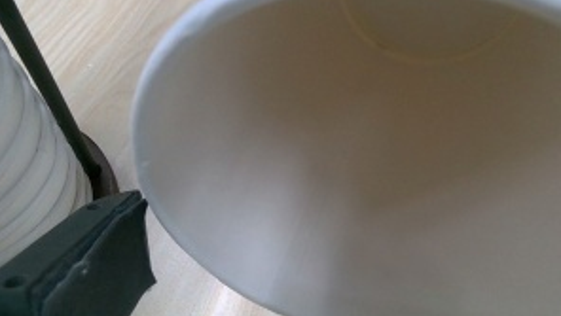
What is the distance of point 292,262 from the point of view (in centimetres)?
9.8

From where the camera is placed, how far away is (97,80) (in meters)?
0.26

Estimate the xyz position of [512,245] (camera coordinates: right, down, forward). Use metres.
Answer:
(0.045, 0.017, 0.077)

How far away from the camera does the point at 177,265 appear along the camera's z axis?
0.676 ft

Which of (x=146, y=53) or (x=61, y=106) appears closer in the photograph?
(x=61, y=106)

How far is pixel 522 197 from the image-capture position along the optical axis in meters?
0.08

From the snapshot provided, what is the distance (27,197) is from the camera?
15.5 cm

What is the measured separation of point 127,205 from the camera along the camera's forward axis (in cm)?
8.0

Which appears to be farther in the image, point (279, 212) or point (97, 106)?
point (97, 106)

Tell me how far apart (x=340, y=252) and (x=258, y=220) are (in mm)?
22

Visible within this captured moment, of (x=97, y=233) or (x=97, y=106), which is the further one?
(x=97, y=106)

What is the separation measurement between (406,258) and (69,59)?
0.26 meters

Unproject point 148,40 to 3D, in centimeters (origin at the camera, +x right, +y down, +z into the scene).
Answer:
(-8.9, -8.0, 28.8)

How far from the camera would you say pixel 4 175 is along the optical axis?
0.14 metres

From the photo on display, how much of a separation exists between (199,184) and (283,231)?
0.082ft

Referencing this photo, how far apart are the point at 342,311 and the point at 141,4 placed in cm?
28.3

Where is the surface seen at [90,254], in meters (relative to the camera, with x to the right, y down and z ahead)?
(-0.031, 0.016, 0.068)

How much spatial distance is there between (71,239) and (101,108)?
20.2 cm

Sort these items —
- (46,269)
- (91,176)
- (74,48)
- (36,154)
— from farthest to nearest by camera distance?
1. (74,48)
2. (91,176)
3. (36,154)
4. (46,269)

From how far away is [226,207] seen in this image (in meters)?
0.09

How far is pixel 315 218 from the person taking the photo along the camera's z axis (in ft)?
0.34

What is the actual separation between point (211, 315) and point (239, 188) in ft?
0.40

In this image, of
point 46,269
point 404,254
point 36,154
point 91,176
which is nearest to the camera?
point 46,269
